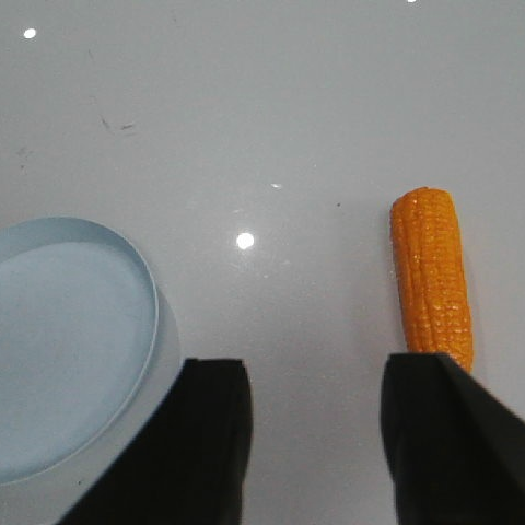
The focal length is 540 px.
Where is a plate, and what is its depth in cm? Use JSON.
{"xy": [24, 338], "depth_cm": 37.9}
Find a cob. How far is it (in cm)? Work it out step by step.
Position in the image: (431, 280)
Endpoints: (398, 285), (465, 276)
Span in the image = √((465 - 398)² + (285 - 276)²) = 68 px
Physical span ≈ 4.0 cm
Distance = focal length × physical span / span in the image = 540 × 4.0 / 68 = 31.8 cm
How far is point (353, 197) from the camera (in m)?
0.406
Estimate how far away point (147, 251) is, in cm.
40.3
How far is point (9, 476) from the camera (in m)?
0.334
